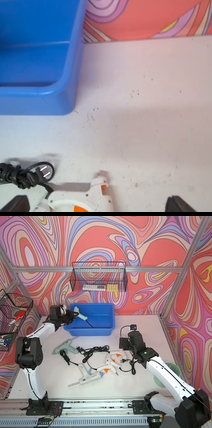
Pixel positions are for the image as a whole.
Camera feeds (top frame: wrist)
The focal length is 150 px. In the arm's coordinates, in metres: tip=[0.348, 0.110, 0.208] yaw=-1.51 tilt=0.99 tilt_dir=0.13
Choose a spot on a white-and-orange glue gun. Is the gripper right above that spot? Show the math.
White-and-orange glue gun: at (103, 207)
Spot straight below the gripper: (111, 209)
Offset right in the picture ≈ -0.016 m
Offset up in the picture ≈ 0.002 m
Picture right, in the arm's axes = (cos(yaw), sin(yaw)) = (cos(-1.51), sin(-1.51)) = (0.061, -0.998)
Picture up, in the arm's axes = (-sin(yaw), cos(yaw)) = (0.998, 0.061)
Move = offset right · picture right + offset up · picture up = -0.016 · (0.061, -0.998) + 0.002 · (0.998, 0.061) = (0.001, 0.016) m
Target = tip + move = (0.348, 0.110) + (0.001, 0.016) = (0.349, 0.126) m
Length of the move = √(0.001² + 0.016²) = 0.016 m
Lined up (within 0.02 m)? 0.016 < 0.02, so yes
